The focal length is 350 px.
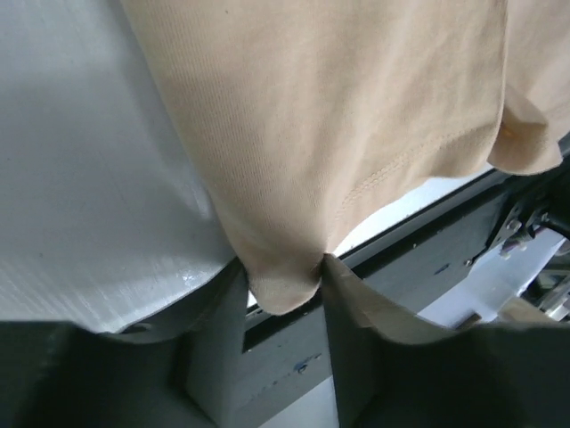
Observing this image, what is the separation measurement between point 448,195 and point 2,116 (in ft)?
0.810

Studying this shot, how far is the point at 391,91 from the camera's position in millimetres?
128

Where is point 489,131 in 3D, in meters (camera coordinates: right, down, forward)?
(0.098, -0.043, 0.168)

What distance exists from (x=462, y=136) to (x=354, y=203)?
0.064 meters

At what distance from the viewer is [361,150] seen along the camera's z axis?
13.4 cm

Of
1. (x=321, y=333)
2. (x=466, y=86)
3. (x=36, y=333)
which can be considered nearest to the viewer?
(x=36, y=333)

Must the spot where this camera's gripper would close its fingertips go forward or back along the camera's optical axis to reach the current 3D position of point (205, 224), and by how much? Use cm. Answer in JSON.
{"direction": "back", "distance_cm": 2.9}

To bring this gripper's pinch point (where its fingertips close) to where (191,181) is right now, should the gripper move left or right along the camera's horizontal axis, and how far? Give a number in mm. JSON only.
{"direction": "left", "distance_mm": 27}

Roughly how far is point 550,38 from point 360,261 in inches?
5.95

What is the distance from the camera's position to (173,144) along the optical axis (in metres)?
0.095

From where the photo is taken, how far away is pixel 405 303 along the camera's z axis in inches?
12.31

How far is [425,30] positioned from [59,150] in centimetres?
12.0

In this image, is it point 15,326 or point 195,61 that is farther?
point 195,61

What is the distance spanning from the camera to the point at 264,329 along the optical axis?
0.661 feet

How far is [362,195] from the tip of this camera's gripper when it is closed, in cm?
4.5

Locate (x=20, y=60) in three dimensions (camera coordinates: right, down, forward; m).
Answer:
(-0.052, -0.031, 0.067)

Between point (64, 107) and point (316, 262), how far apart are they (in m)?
0.099

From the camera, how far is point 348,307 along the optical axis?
0.086 m

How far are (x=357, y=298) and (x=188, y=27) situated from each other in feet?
0.249

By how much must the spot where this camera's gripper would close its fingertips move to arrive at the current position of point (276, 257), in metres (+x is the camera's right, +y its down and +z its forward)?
(-0.002, -0.003, -0.018)

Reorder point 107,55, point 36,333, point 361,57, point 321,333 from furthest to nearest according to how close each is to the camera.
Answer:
point 321,333 > point 361,57 > point 107,55 > point 36,333

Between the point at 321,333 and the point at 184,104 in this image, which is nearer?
the point at 184,104

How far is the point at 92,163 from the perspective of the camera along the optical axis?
8.7 cm

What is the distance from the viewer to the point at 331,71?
106mm

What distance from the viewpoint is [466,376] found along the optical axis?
0.035 m

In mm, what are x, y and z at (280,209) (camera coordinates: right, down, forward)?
(-2, -3, 116)

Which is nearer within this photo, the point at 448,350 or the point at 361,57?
the point at 448,350
